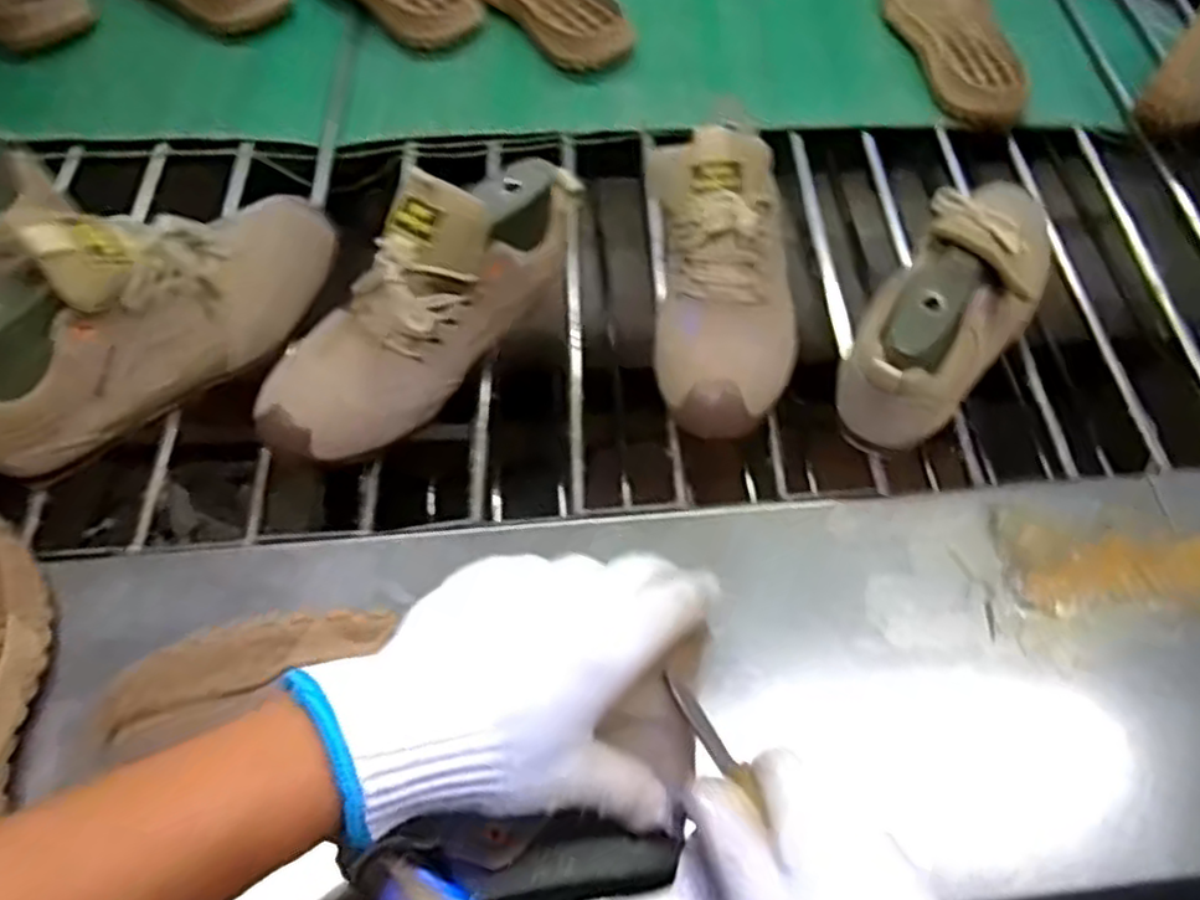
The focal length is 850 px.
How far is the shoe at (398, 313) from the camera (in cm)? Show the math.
Opposite edges: (524, 161), (323, 463)
Actual span parallel to the image plane ~ 24.4 cm
Span in pixels = sqrt((524 - 323)**2 + (463 - 161)**2) = 363 px
Distance = focal length * actual span / span in pixels = 850 * 24.4 / 363 = 57.1 cm
